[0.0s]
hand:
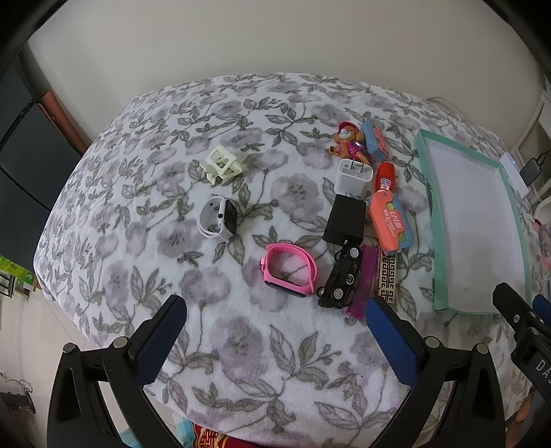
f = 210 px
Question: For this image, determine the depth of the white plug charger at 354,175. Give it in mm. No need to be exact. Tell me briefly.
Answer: About 224 mm from the camera.

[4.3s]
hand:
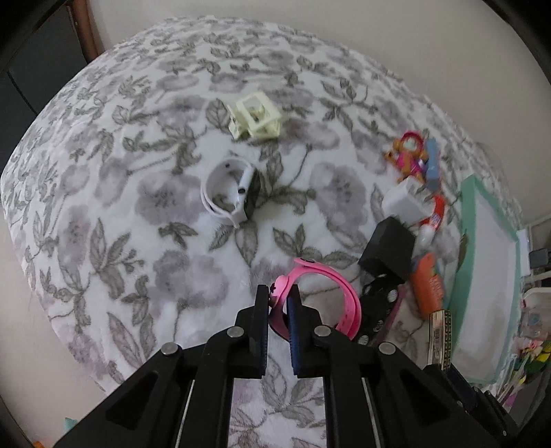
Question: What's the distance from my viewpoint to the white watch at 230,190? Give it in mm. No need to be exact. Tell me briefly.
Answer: 186 mm or so.

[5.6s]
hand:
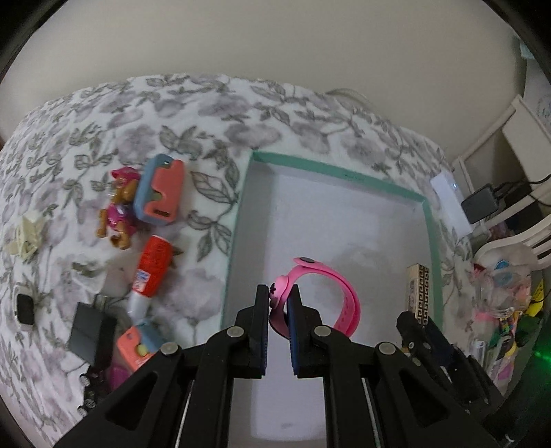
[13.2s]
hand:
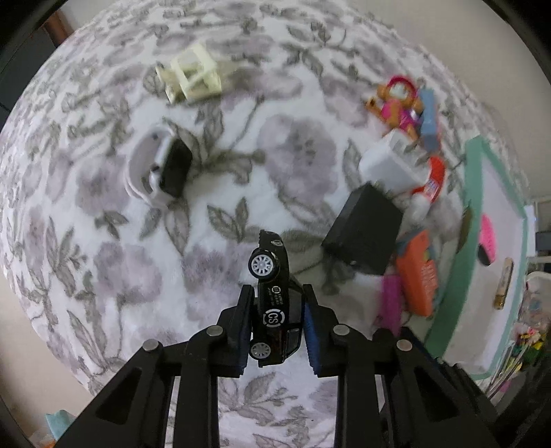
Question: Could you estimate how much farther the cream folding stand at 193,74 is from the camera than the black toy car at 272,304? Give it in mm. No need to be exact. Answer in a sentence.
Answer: The cream folding stand at 193,74 is 30 mm farther back.

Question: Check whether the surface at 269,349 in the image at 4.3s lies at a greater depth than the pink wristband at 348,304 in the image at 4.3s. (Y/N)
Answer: Y.

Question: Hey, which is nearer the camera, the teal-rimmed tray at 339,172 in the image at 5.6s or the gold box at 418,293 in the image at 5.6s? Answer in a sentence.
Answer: The gold box sits closer.

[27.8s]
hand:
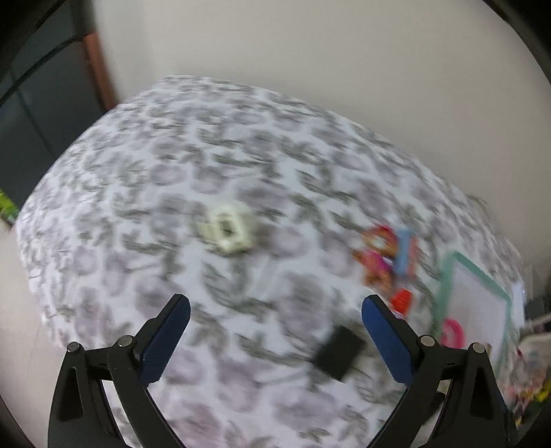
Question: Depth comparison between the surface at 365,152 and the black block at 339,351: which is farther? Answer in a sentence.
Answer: I'd go with the surface at 365,152.

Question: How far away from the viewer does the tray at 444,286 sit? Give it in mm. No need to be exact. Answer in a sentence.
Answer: The tray at 444,286 sits about 228 mm away.

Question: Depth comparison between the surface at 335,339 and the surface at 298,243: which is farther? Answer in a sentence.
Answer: The surface at 298,243 lies farther out.

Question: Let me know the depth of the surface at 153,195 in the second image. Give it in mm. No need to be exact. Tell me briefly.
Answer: 175 mm.

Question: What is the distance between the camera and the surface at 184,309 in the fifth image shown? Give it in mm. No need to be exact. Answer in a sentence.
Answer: It's roughly 103 mm from the lens.

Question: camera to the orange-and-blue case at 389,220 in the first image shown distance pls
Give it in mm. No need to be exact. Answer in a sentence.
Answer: It's roughly 200 mm from the lens.

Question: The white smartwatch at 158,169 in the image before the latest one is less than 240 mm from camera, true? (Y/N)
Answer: Y.

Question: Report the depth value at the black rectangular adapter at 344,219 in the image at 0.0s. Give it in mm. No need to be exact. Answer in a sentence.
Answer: Its depth is about 217 mm.

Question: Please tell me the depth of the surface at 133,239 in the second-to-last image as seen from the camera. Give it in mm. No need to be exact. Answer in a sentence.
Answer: It's 131 mm away.

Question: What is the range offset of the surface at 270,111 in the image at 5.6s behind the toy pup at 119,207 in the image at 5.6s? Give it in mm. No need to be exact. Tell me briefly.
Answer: by 108 mm

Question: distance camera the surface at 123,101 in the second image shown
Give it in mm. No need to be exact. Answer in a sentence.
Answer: I'd say 204 mm.

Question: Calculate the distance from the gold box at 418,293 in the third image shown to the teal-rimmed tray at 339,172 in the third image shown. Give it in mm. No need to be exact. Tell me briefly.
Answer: Approximately 146 mm.

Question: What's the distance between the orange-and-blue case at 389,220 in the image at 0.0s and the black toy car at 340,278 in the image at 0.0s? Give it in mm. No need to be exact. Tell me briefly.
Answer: Straight line: 82 mm.

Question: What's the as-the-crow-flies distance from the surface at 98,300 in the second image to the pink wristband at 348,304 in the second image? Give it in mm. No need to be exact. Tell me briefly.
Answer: Roughly 217 mm in a straight line.

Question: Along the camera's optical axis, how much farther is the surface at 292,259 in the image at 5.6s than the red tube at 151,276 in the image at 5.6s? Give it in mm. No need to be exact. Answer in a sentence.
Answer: The surface at 292,259 in the image at 5.6s sits 41 mm further back.

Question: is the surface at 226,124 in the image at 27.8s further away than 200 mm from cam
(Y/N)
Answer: Y.

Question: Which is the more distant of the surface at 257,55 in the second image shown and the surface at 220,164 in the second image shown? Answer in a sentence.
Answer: My answer is the surface at 257,55 in the second image shown.

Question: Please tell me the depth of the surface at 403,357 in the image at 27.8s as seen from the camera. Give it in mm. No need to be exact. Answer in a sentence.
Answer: Its depth is about 64 mm.

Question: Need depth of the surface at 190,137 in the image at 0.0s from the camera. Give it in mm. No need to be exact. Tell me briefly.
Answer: Close to 351 mm.

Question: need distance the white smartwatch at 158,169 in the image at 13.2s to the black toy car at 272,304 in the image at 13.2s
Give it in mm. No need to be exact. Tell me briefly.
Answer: Close to 98 mm.

